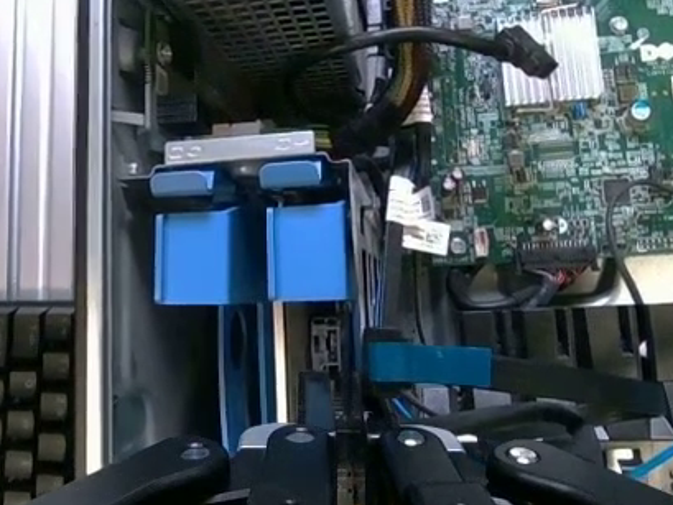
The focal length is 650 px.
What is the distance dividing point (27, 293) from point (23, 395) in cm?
6.6

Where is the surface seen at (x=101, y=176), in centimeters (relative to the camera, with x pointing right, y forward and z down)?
(-6.4, 17.2, -2.1)

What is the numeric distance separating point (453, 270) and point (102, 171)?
0.181 metres

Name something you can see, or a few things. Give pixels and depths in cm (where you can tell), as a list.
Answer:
- blue-tabbed carrier (250,234): 19.2 cm
- disk (318,367)

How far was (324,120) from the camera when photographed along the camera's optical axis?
0.301 meters

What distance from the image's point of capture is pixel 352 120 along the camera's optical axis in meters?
0.249

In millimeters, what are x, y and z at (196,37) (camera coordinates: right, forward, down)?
(-48, 217, -75)

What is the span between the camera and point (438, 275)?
309 mm

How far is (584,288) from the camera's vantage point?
307 millimetres

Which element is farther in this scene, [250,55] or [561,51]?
[561,51]

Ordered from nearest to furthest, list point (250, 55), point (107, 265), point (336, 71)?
point (107, 265)
point (250, 55)
point (336, 71)

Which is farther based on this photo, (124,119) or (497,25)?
(497,25)

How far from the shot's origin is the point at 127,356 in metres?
0.186

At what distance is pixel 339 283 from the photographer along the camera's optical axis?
0.174 metres

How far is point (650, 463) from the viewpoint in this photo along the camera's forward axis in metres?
0.186

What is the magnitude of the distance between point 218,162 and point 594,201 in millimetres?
190

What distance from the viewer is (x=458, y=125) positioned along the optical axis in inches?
12.12

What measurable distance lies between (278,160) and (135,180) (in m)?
0.042
